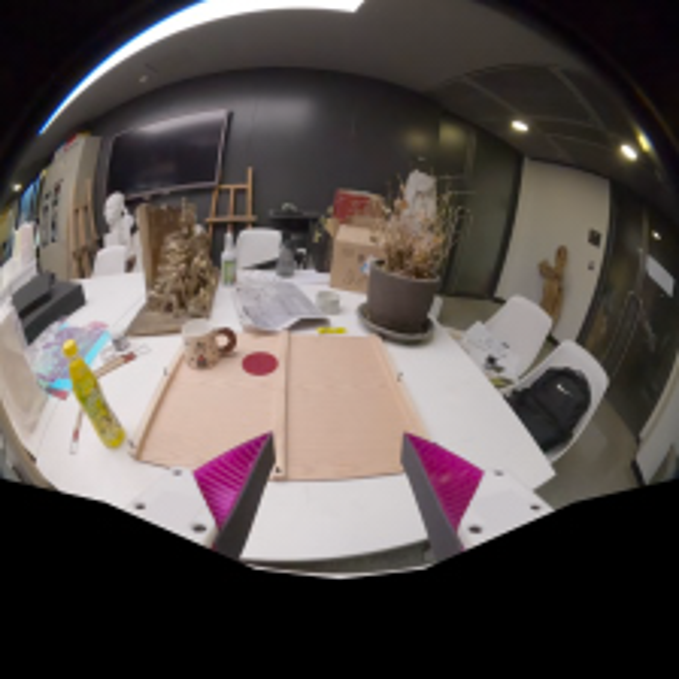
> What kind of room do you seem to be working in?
An art studio or classroom
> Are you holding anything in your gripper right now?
No, nothing
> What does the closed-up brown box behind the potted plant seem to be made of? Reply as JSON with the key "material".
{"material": "cardboard"}
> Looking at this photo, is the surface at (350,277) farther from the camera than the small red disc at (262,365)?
yep
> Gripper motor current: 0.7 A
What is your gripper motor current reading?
0.7 A
